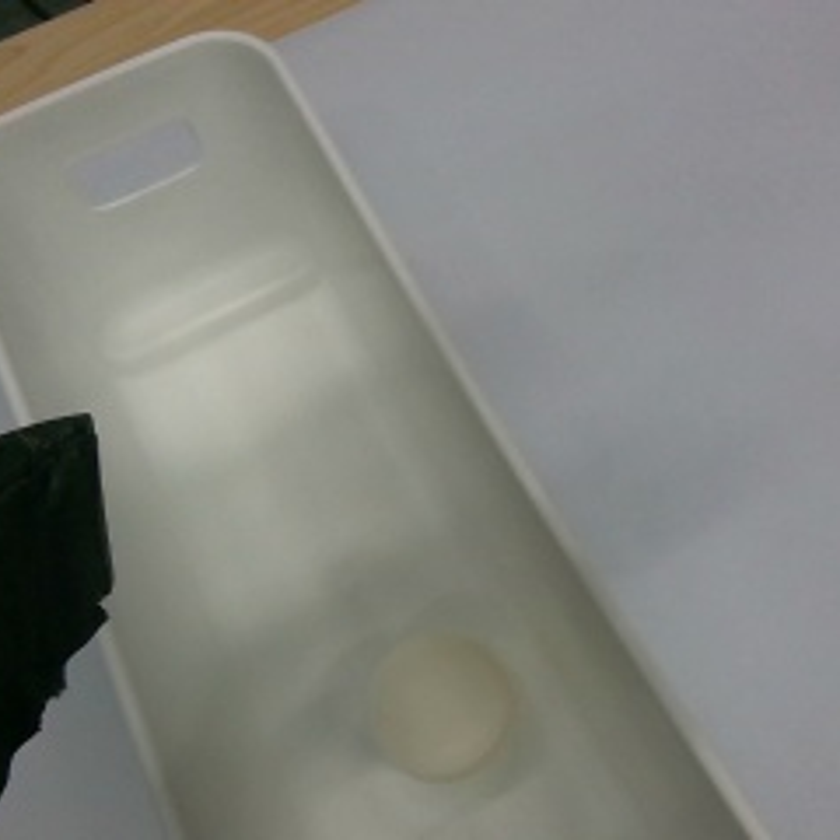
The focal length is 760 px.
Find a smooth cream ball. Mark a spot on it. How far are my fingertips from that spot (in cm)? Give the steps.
Where the fingertips would meet: at (474, 470), depth ~ 11.4 cm
Smooth cream ball: at (442, 684), depth ~ 21.4 cm
Forward = object depth - fingertip depth = 21.4 - 11.4 = 10.0 cm
Right of the fingertips ~ 0.0 cm
Down from the fingertips ~ 6.7 cm
Total distance = sqrt(forward**2 + right**2 + down**2) = sqrt(10.0**2 + 0.0**2 + 6.7**2) = 12.0 cm
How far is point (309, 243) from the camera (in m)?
0.28
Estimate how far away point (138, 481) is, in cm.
26.2
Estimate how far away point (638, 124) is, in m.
0.31
